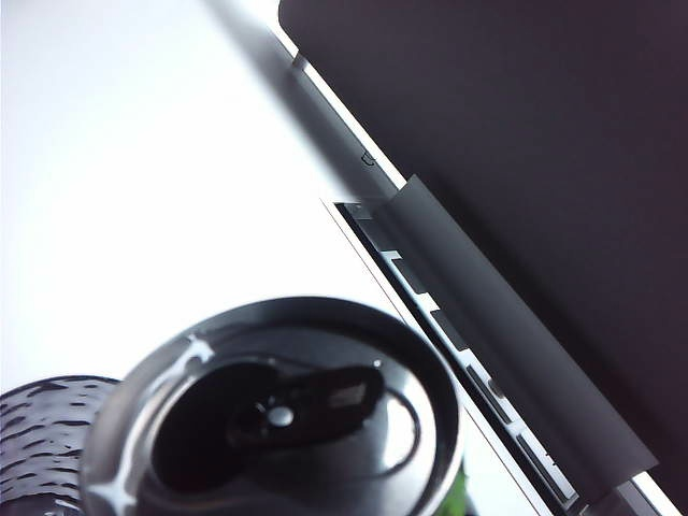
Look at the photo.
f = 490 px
Prompt: Checking: how far is the point at (x=143, y=366) from my camera right now, in centimeters?
Response: approximately 8.0 cm

Prompt: Checking: how far is the point at (x=575, y=303) from my camera right now, in centimeters?
Response: approximately 46.9 cm

Prompt: Checking: how far is the point at (x=126, y=397) from my camera right now, in centimeters?
Response: approximately 7.5 cm

Prompt: Checking: how far is the point at (x=286, y=360) from my camera right now, in centimeters?
Response: approximately 8.4 cm

Prompt: Checking: how far is the point at (x=113, y=146) from my camera right now, in centimeters?
Response: approximately 40.6 cm

Prompt: Checking: how far is the point at (x=533, y=329) from my camera right now, in centimeters?
Response: approximately 47.1 cm

Prompt: Using depth, how far is the point at (x=126, y=397) from the point at (x=143, y=366), in centimeters?
Response: approximately 0.6 cm

